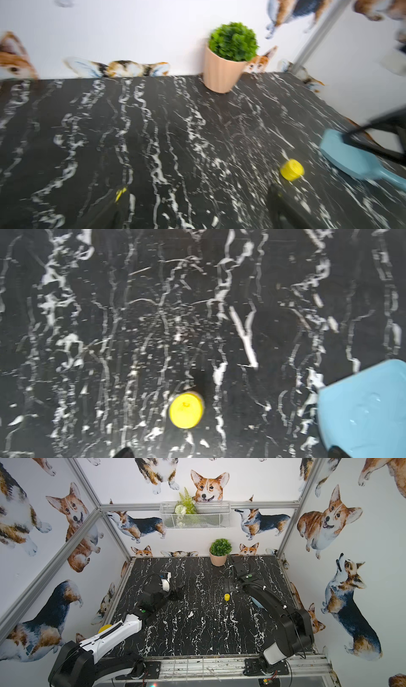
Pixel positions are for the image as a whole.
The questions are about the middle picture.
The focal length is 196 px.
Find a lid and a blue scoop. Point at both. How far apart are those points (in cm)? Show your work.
Lid: at (187, 409), depth ≈ 20.0 cm
Blue scoop: at (384, 416), depth ≈ 23.9 cm
Difference across the image ≈ 23.3 cm
Depth difference = 23.9 - 20.0 = 3.9 cm
Total distance = √(difference across the image² + depth difference²) = √(23.3² + 3.9²) = 23.6 cm
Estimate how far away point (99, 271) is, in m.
0.258
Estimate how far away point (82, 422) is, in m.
0.235
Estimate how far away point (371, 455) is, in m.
0.232
